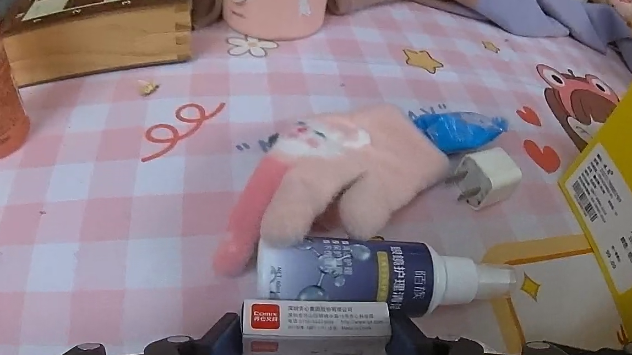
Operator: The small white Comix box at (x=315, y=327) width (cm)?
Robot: 1.2 cm.
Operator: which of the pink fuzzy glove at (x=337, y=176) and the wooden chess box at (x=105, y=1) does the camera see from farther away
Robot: The wooden chess box.
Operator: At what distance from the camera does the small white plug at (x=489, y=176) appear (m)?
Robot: 0.210 m.
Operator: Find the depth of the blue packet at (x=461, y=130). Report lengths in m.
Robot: 0.220 m.
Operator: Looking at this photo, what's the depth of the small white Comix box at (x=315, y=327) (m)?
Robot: 0.132 m.
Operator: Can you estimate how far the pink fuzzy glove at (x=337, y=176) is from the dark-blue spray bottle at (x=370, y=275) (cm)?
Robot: 4.5 cm.
